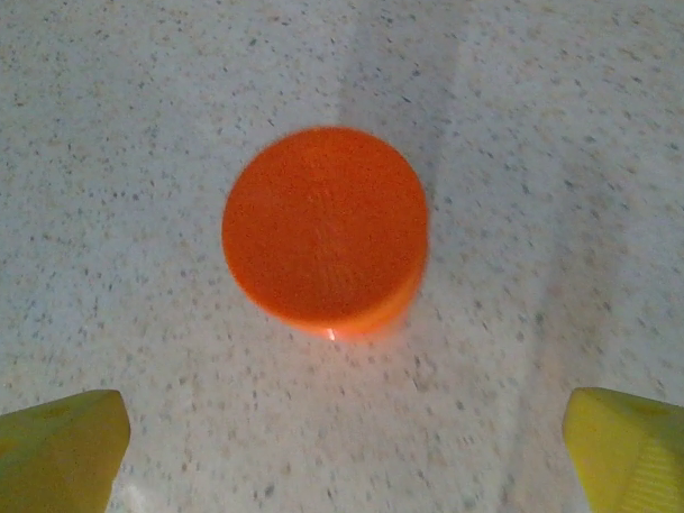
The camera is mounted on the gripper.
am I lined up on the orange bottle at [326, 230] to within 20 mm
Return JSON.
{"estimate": false}

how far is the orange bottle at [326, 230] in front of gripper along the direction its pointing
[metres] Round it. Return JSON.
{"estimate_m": 0.03}

